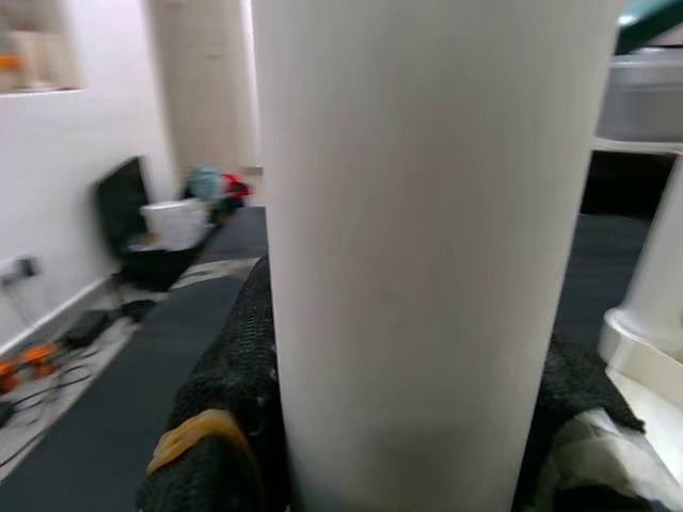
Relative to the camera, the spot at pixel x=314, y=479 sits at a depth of 0.058 m.
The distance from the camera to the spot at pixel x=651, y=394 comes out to 0.286 m.
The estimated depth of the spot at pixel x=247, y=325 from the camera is 0.066 m.
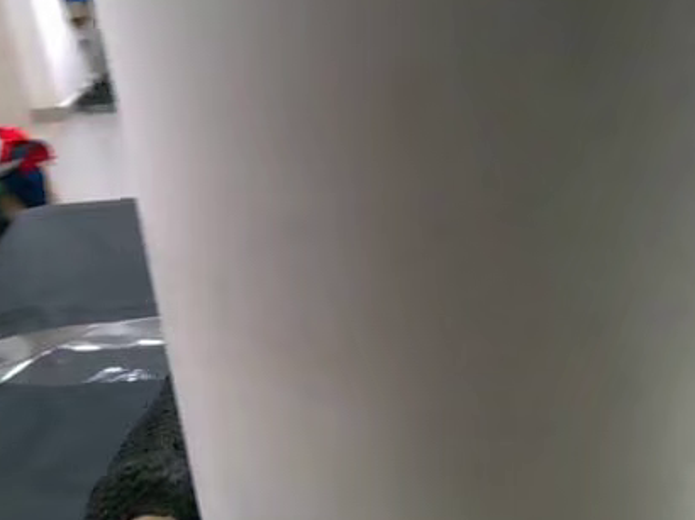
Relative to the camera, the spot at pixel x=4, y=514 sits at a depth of 0.275 m.
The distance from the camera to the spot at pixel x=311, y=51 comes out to 0.044 m.
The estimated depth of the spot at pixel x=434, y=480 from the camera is 0.056 m.
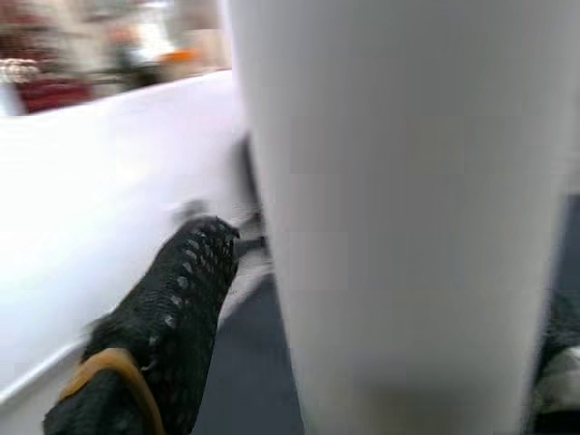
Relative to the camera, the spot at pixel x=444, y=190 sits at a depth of 0.040 m.
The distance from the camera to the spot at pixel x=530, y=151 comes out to 0.039 m.
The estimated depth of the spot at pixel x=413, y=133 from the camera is 0.037 m.
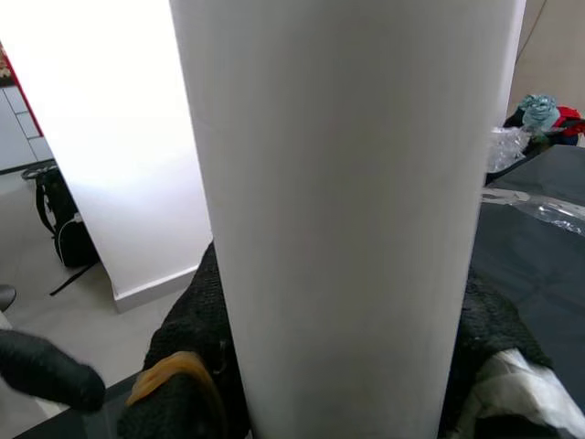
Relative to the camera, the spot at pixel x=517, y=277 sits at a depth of 0.354 m.
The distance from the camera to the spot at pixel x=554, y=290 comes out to 0.336 m.
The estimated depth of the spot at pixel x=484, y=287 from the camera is 0.073 m.
